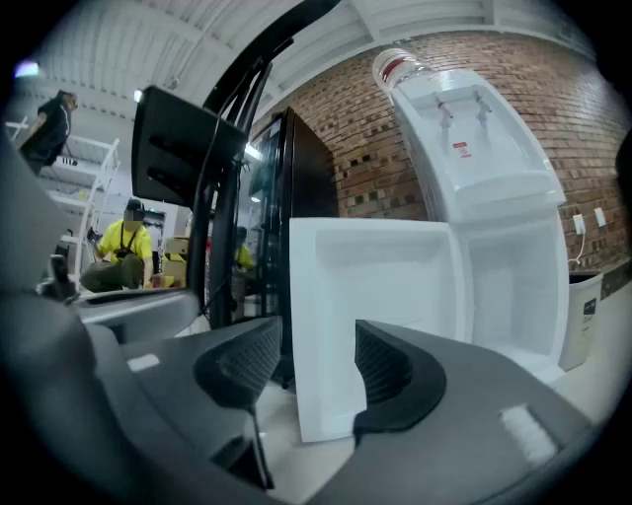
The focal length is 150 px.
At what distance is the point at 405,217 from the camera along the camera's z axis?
0.586 meters

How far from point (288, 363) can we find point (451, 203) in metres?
0.480

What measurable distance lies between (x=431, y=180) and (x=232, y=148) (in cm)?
45.3

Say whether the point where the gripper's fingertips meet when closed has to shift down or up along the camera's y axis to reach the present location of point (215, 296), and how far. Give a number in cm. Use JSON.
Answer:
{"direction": "down", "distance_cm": 5.0}

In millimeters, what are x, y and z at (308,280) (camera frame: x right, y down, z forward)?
(-10, 38, 177)

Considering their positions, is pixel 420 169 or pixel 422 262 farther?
pixel 420 169

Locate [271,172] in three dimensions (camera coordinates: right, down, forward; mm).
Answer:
(-152, -257, 455)

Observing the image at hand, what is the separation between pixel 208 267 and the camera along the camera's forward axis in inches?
11.50

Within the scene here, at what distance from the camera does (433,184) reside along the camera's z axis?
26.4 centimetres

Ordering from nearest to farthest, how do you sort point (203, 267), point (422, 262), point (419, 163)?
point (422, 262) → point (419, 163) → point (203, 267)

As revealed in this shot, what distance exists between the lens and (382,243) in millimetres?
207

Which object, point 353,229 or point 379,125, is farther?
point 379,125

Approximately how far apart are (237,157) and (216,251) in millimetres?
227

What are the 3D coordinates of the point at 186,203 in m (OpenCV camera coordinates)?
(-0.439, -0.152, 0.396)

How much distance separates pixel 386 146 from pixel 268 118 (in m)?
0.621

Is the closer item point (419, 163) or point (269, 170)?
point (419, 163)

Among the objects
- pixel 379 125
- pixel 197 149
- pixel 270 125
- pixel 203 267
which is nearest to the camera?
pixel 197 149

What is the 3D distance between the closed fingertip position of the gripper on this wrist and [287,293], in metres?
0.268

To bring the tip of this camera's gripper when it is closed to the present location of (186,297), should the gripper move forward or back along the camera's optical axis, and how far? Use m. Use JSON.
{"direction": "back", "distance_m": 0.023}

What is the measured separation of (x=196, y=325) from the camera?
23.0 centimetres

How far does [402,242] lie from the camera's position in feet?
0.647

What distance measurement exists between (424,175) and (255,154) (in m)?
0.643

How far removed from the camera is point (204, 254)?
16.54 inches

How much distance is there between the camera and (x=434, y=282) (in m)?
0.169

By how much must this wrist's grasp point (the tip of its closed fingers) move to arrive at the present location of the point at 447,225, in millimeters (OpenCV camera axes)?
(222, -91, 90)

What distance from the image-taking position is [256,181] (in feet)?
1.611

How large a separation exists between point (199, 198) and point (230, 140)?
11.42 inches
